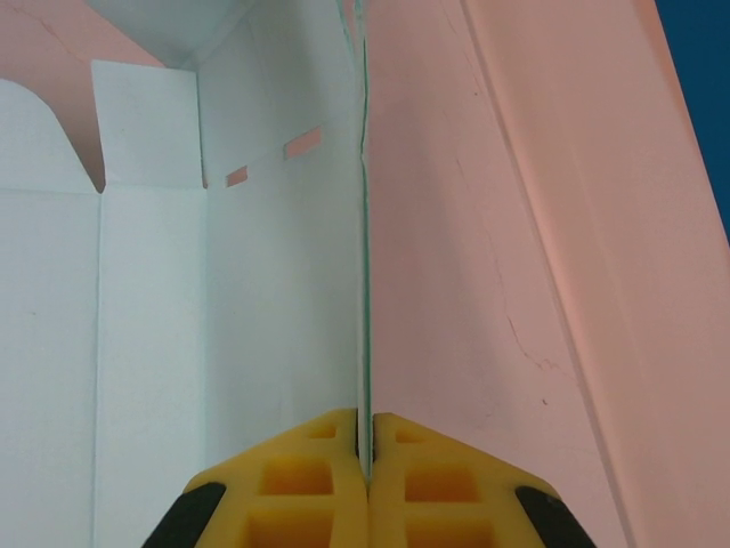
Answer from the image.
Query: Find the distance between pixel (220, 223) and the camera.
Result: 189 mm.
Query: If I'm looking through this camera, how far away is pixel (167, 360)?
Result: 200 mm.
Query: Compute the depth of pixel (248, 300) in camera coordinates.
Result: 186 mm.
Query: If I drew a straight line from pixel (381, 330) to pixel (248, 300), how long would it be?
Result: 124 mm.
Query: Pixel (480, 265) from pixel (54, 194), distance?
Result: 283 mm.
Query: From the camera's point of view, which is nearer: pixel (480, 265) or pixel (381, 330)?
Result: Pixel (381, 330).
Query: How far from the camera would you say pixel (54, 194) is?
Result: 184 mm.
